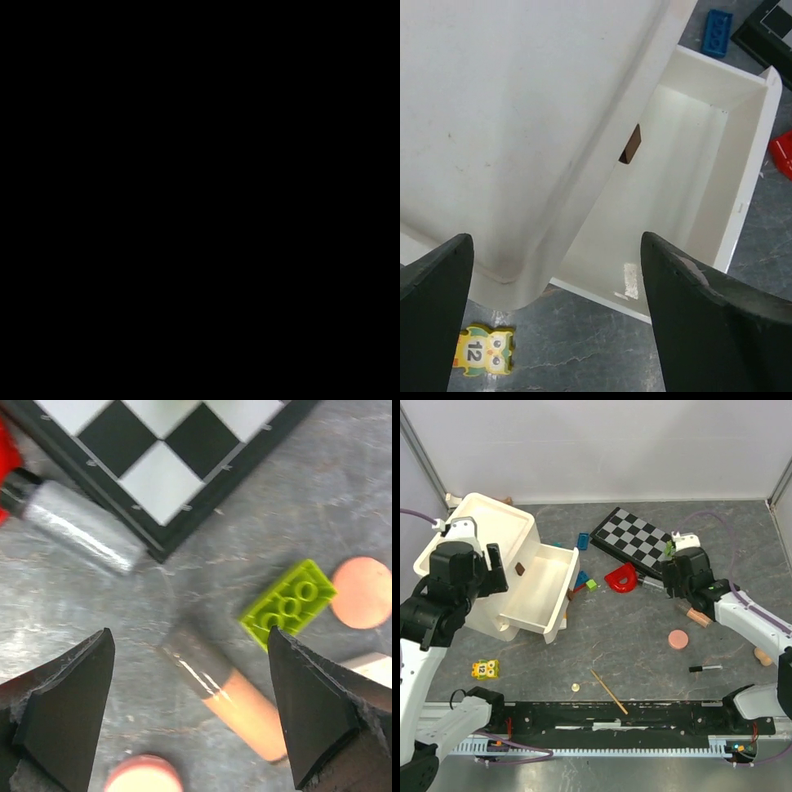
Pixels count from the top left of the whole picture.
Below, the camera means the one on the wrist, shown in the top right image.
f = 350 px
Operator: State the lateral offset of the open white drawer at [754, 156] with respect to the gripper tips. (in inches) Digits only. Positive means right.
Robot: 6.9
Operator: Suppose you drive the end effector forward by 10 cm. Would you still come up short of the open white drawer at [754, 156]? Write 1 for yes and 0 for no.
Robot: 1
